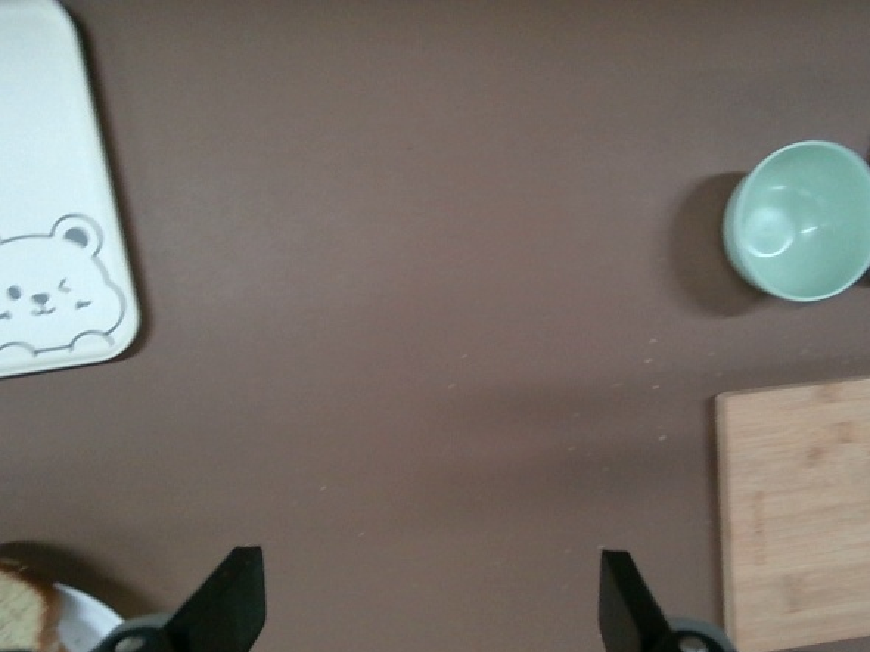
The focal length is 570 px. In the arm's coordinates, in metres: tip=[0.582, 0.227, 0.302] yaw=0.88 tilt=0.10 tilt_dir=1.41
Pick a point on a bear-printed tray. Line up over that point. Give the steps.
Bear-printed tray: pixel (67, 286)
Where the gripper would land: (428, 403)
Offset right in the picture: about -0.275 m
Offset up in the picture: about 0.097 m
Picture right, in the arm's axes = (cos(yaw), sin(yaw)) = (cos(0.88), sin(0.88)) = (0.637, 0.771)
Picture up, in the arm's axes = (-sin(yaw), cos(yaw)) = (-0.771, 0.637)
Move = offset right * picture right + offset up * picture up = -0.275 * (0.637, 0.771) + 0.097 * (-0.771, 0.637) = (-0.250, -0.150) m
Goal = tip + move = (0.582, 0.227) + (-0.250, -0.150) = (0.332, 0.077) m
Length of the move = sqrt((-0.250)^2 + (-0.150)^2) = 0.292 m
Lined up before moving (within 0.02 m)? 0.292 >= 0.02, so no
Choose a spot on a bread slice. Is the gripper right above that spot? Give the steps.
Bread slice: pixel (31, 604)
Where the gripper would land: (428, 403)
Offset right in the picture: about -0.284 m
Offset up in the picture: about -0.129 m
Picture right, in the arm's axes = (cos(yaw), sin(yaw)) = (cos(0.88), sin(0.88)) = (0.637, 0.771)
Picture up, in the arm's axes = (-sin(yaw), cos(yaw)) = (-0.771, 0.637)
Move = offset right * picture right + offset up * picture up = -0.284 * (0.637, 0.771) + (-0.129) * (-0.771, 0.637) = (-0.081, -0.301) m
Goal = tip + move = (0.582, 0.227) + (-0.081, -0.301) = (0.501, -0.074) m
Length of the move = sqrt((-0.081)^2 + (-0.301)^2) = 0.312 m
Lined up (within 0.02 m)? 0.312 >= 0.02, so no
